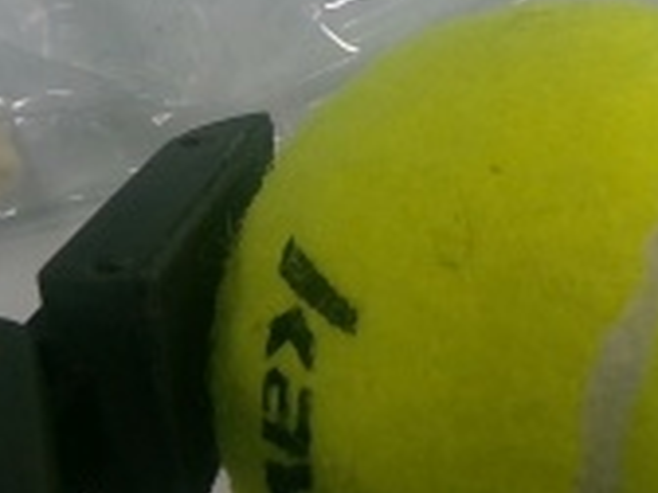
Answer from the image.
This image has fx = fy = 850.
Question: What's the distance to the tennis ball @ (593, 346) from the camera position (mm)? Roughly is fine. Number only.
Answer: 56

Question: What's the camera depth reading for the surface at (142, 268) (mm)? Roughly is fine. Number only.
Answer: 76

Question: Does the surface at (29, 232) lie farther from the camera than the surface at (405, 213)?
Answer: Yep.

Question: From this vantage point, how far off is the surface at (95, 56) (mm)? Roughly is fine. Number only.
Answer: 203

